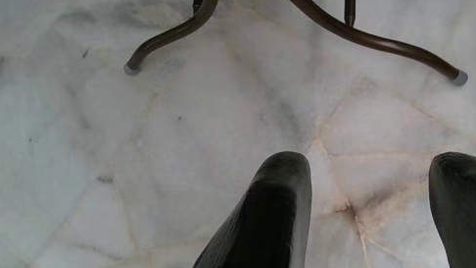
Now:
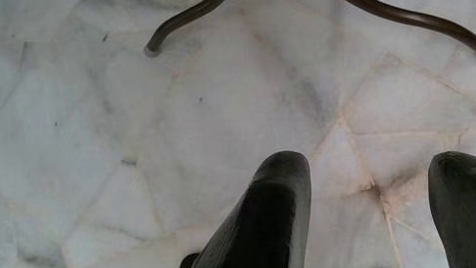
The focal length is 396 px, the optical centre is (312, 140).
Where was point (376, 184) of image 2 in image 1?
[351, 204]
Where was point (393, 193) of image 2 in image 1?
[367, 214]
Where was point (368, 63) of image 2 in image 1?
[345, 86]
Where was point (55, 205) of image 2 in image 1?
[26, 223]
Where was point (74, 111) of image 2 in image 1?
[50, 127]
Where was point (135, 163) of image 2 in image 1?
[111, 180]
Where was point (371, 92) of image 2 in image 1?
[348, 115]
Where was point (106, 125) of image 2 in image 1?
[82, 142]
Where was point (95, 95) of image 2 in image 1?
[72, 112]
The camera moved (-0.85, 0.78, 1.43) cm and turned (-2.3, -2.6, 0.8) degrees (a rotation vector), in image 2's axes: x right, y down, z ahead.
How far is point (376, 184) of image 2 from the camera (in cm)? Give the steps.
Match in image 1: (351, 204)
Lens distortion: small
With the camera's turn undone = (351, 204) rotated by (2.3, 2.6, -0.8) degrees = (370, 187)
Shift in x = 370 − 376 = -6 px, too small to triangulate
Depth ≈ 67.0 cm
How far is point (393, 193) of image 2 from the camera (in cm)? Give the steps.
Match in image 1: (367, 214)
Lens distortion: small
With the camera's turn undone = (367, 214) rotated by (2.3, 2.6, -0.8) degrees = (386, 197)
Shift in x = 386 − 393 = -7 px, too small to triangulate
Depth ≈ 66.1 cm
